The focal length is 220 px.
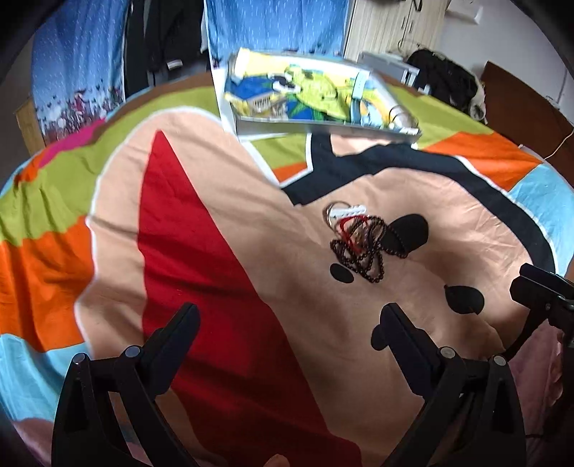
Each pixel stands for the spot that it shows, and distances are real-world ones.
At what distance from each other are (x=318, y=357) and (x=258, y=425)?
0.244ft

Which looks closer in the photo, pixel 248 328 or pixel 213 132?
pixel 248 328

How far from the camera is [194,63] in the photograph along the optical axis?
778 millimetres

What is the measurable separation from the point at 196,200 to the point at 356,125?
252mm

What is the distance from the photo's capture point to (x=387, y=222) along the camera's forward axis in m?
0.300

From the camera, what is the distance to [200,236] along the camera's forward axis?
234mm

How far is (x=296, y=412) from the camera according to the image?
0.128m

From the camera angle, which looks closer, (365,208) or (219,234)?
(219,234)

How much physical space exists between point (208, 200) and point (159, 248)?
84 millimetres

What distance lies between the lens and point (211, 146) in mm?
274

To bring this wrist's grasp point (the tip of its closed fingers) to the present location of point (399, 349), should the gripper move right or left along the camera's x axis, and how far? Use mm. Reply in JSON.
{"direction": "right", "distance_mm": 49}

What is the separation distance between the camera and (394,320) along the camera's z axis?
0.288 ft

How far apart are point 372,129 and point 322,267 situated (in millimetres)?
239

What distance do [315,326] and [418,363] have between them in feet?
0.405

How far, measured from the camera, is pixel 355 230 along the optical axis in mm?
288

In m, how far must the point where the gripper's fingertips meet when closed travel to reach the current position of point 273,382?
0.074

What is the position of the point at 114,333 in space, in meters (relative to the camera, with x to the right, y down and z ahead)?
(-0.143, 0.075, 0.127)

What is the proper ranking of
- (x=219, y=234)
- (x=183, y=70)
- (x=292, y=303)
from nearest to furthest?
(x=292, y=303)
(x=219, y=234)
(x=183, y=70)

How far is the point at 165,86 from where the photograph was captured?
335mm

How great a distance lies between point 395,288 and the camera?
0.221 m

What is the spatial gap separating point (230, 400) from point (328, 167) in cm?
30.0

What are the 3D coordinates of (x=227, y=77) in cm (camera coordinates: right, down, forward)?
(-9.7, -26.1, 26.8)

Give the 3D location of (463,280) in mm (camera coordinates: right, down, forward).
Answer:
(241, 52, 229)

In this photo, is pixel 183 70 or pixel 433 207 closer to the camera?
pixel 433 207

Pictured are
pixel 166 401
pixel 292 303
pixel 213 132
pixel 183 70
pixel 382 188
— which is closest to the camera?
pixel 166 401

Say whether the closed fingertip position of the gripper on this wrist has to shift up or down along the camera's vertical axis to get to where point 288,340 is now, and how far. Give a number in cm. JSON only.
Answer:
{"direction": "down", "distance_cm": 4.6}

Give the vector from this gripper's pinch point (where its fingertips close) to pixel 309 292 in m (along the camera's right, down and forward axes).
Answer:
(0.021, 0.013, 0.074)
